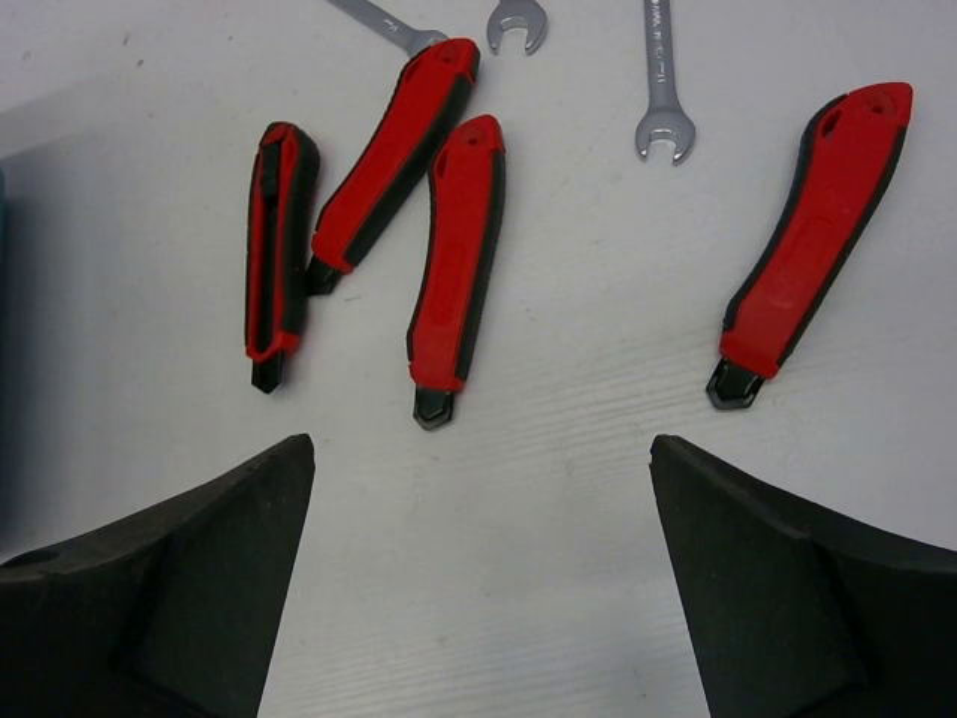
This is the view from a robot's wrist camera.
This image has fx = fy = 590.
Measuring distance in pixels from the image's bottom edge, which of the wrench located at 533,23 or the handle located at 853,142 is farther? -> the wrench
In the camera image, which side of the handle located at 853,142, left or right, is the one farther from the gripper? -> right
Two claims: the wrench located at 533,23 is to the left of the handle located at 853,142, or the wrench located at 533,23 is to the right of the handle located at 853,142, from the camera's view. Which direction appears in the true claim: left or right? -> left
